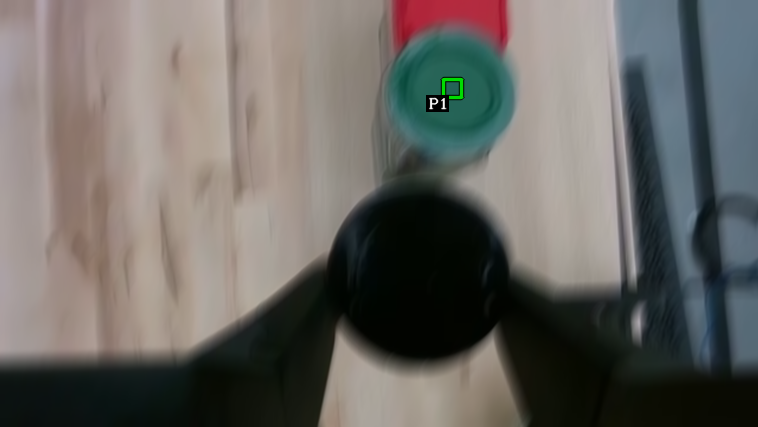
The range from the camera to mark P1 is 12.9 centimeters.
